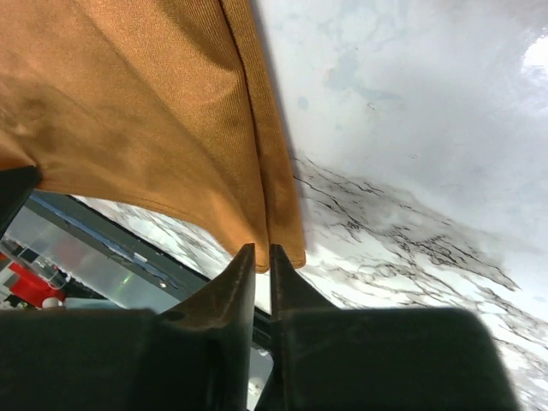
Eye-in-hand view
how far away is the surface at column 139, row 118 from the camera in this shot
Give it in centimetres.

The camera is 15.2 cm from the surface at column 139, row 118.

Determine whether the surface at column 214, row 258 is located at a distance greater than 40 cm from the camera.

No.

Tell me the distance from the camera to the surface at column 399, row 265. Give it in centimetres.

I'd say 15.4 cm.

How far away does the surface at column 276, row 27 sit from the point where this was shot in centimetres?

Roughly 9.3 cm.

distance camera the surface at column 326, row 80
Give it in centimetres.

The camera is 9.9 cm from the surface at column 326, row 80.

